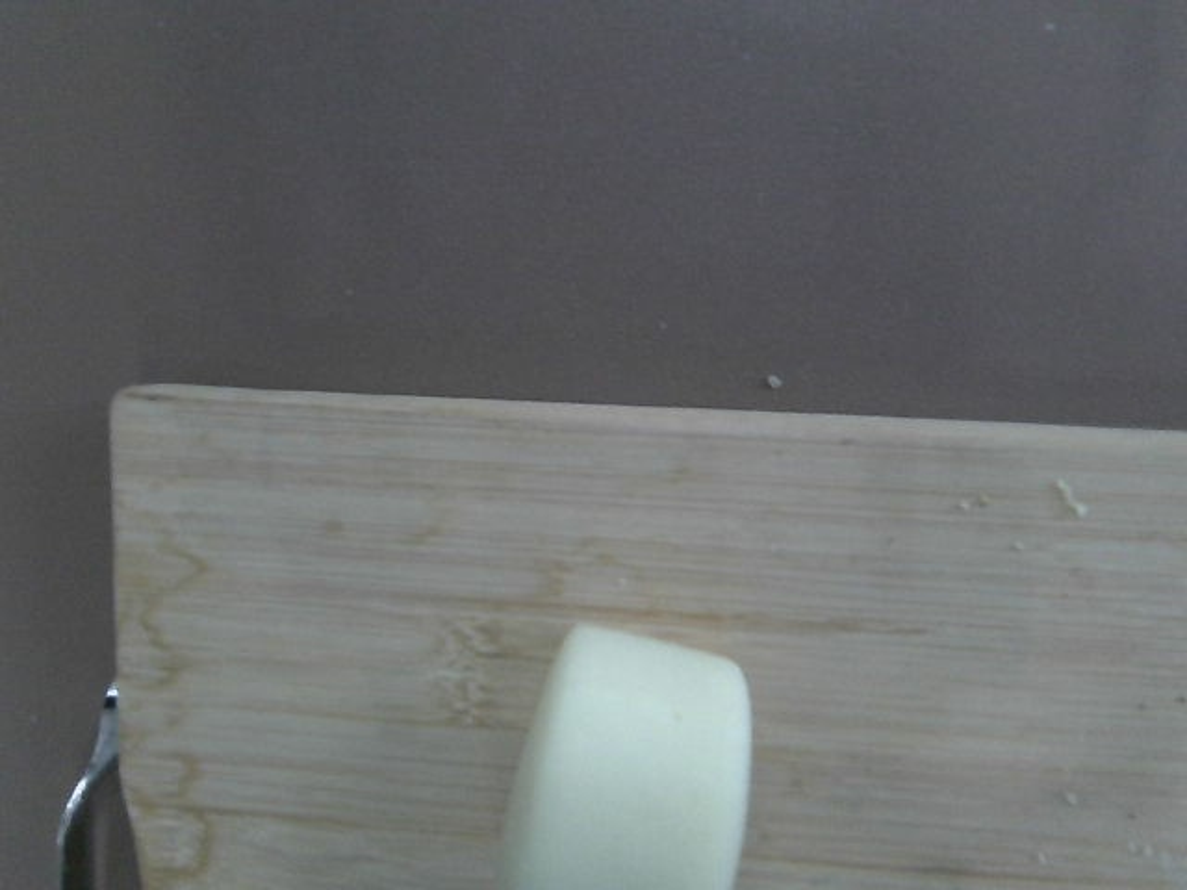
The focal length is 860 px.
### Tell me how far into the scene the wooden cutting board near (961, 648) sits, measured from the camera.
161 mm

